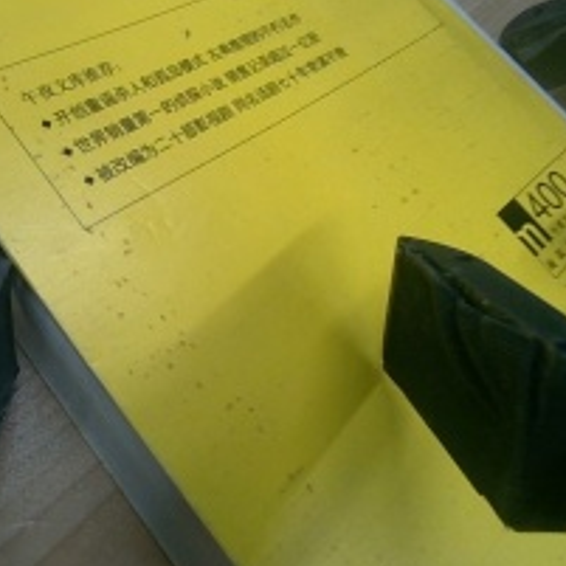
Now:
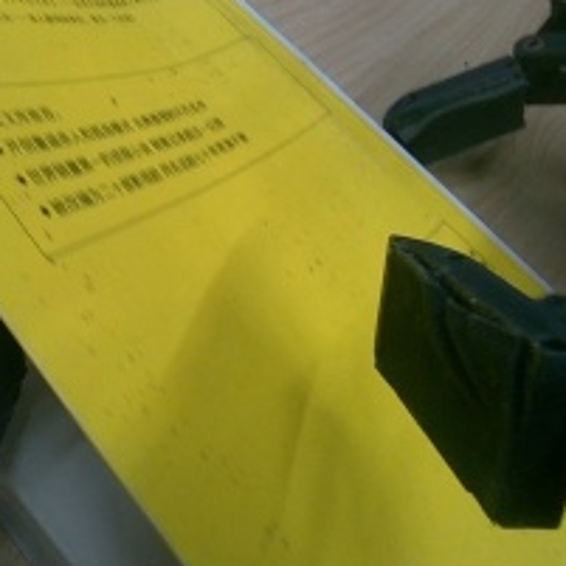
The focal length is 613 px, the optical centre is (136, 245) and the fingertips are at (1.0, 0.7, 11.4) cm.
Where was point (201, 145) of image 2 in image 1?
[288, 66]
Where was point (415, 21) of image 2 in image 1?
out of view
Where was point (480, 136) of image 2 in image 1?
out of view
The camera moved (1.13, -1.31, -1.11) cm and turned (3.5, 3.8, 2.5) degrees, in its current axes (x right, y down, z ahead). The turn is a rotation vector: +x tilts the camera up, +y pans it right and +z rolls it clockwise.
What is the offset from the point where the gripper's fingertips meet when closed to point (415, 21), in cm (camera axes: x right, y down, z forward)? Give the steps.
Same point in image 1: out of view, so can't triangulate
Depth by eye ~ 24.8 cm
Right of the camera = (x - centre x) * depth / focal length = (415 - 136) * 24.8 / 613 = 11.3 cm
Down from the camera = (y - centre y) * depth / focal length = (21 - 245) * 24.8 / 613 = -9.1 cm
From the fingertips = (right, down, depth) - fingertips = (11.3, -9.1, 24.8) - (1.0, 0.7, 11.4) = (10.3, -9.8, 13.4) cm
Between the fingers? no
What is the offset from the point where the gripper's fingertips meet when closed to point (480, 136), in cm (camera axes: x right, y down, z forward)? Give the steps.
Same point in image 1: out of view, so can't triangulate
Depth by eye ~ 18.7 cm
Right of the camera = (x - centre x) * depth / focal length = (480 - 136) * 18.7 / 613 = 10.5 cm
Down from the camera = (y - centre y) * depth / focal length = (136 - 245) * 18.7 / 613 = -3.3 cm
From the fingertips = (right, down, depth) - fingertips = (10.5, -3.3, 18.7) - (1.0, 0.7, 11.4) = (9.5, -4.0, 7.3) cm
Between the fingers? no
